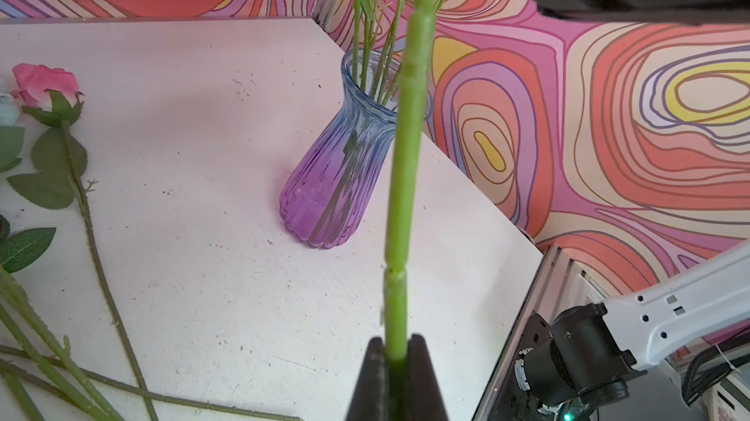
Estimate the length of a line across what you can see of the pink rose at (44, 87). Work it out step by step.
Real size ~ 4.4 cm
Edge pixels: (41, 108), (49, 67)
Size in the image = sqrt((49 - 41)**2 + (108 - 67)**2) = 42 px
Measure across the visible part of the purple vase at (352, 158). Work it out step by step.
Real size ~ 7.7 cm
Edge pixels: (315, 141), (379, 171)
Size in the image = sqrt((379 - 315)**2 + (171 - 141)**2) = 71 px
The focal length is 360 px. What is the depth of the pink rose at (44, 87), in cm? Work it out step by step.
Distance = focal length * real size / size in the image = 360 * 4.4 / 42 = 37.7 cm
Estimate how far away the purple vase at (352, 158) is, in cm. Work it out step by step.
Distance = focal length * real size / size in the image = 360 * 7.7 / 71 = 39.0 cm
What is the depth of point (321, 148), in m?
0.387
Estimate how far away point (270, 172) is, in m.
0.494
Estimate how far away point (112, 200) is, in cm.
37.1
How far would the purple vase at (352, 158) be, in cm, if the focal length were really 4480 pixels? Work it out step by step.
Distance = focal length * real size / size in the image = 4480 * 7.7 / 71 = 485.9 cm
